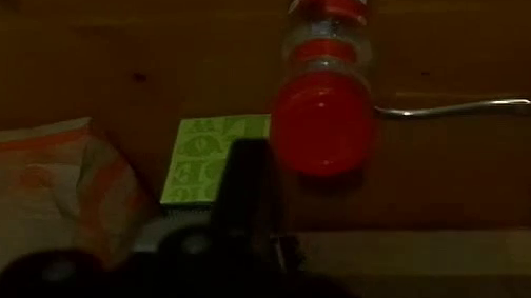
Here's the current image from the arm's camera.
In reality, the red lid near [321, 135] is 51 mm wide.
In the depth comparison of the metal handle and the red lid near [321, 135], the closer one is the red lid.
Measured in 3D, the distance from the red lid near [321, 135] to the metal handle near [518, 105] is 220 mm.
